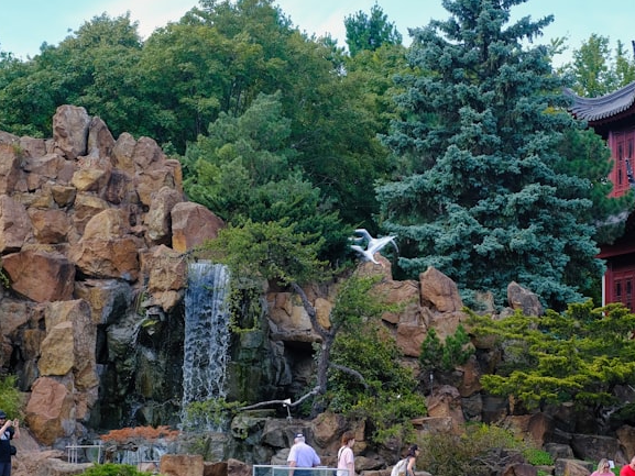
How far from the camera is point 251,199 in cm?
2626

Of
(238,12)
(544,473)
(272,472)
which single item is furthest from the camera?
(238,12)

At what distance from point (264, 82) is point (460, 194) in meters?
6.55

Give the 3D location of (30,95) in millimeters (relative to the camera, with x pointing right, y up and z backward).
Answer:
(-6667, 3325, -30758)

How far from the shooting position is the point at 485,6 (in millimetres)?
29846

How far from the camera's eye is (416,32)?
3027 centimetres

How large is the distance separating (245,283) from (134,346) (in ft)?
7.94

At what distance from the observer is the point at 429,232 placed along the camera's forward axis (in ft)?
92.5

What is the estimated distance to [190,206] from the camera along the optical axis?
24903 millimetres

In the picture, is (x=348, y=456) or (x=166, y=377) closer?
(x=348, y=456)

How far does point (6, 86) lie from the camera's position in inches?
1215

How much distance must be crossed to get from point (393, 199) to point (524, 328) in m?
6.57

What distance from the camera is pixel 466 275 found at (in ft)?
92.7

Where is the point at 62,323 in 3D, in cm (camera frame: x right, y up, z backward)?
(-443, -149, -2291)

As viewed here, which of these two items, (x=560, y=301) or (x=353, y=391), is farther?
(x=560, y=301)

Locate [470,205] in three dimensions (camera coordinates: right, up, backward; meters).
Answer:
(3.47, 0.75, -29.51)

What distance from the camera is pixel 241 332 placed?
927 inches

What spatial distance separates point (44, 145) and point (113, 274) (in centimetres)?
373

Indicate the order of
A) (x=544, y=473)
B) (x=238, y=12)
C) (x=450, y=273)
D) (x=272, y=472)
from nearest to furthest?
1. (x=272, y=472)
2. (x=544, y=473)
3. (x=450, y=273)
4. (x=238, y=12)

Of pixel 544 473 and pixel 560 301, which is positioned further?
pixel 560 301

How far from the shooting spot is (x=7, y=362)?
23.3 metres

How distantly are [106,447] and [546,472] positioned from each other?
24.0ft

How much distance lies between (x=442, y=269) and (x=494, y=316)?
2.64 metres
